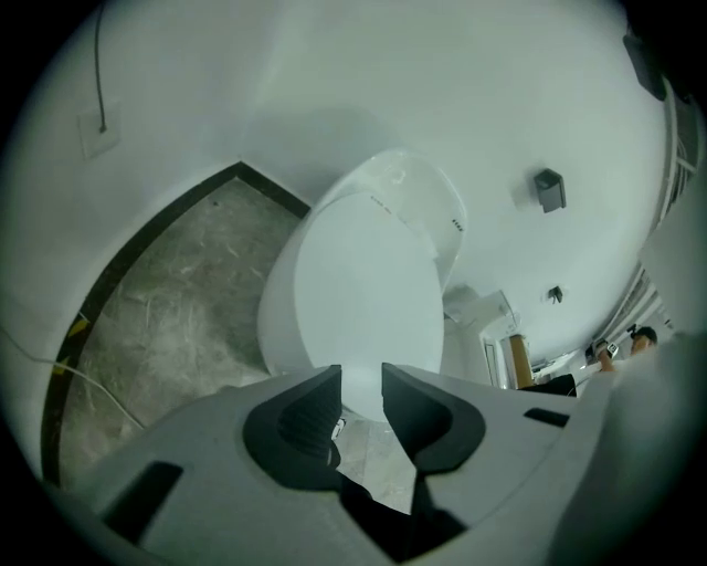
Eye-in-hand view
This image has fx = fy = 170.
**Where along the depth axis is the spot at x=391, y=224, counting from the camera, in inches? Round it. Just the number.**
14

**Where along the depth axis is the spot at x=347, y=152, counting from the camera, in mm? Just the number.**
565

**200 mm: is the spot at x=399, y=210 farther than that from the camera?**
Yes

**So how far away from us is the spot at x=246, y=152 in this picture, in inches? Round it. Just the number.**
22

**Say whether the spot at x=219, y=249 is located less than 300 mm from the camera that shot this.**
No

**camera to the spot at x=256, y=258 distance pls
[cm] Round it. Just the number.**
58

